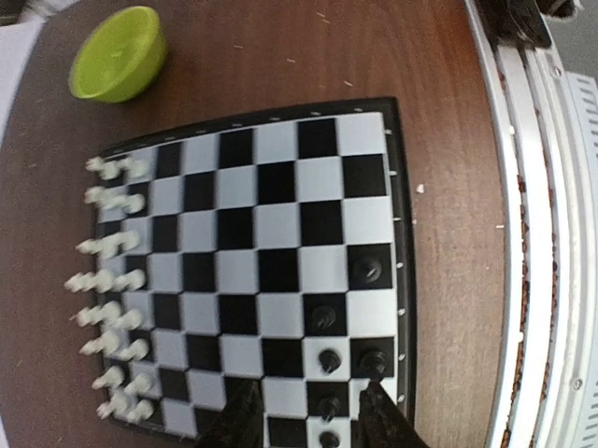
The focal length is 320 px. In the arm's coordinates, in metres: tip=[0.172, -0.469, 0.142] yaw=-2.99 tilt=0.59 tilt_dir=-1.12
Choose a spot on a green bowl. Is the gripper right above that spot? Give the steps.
Green bowl: pixel (119, 60)
Where the gripper would land: (344, 334)
Offset right in the picture ≈ -0.242 m
Offset up in the picture ≈ 0.271 m
Picture right, in the arm's axes = (cos(yaw), sin(yaw)) = (cos(-2.99), sin(-2.99)) = (-0.989, -0.151)
Picture up, in the arm's axes = (-sin(yaw), cos(yaw)) = (0.151, -0.989)
Move = offset right × picture right + offset up × picture up = -0.242 × (-0.989, -0.151) + 0.271 × (0.151, -0.989) = (0.280, -0.231) m
Goal = tip + move = (0.172, -0.469) + (0.280, -0.231) = (0.452, -0.700) m
Distance to move = √(0.280² + (-0.231)²) = 0.363 m
Lined up (within 0.02 m)? 0.363 ≥ 0.02, so no
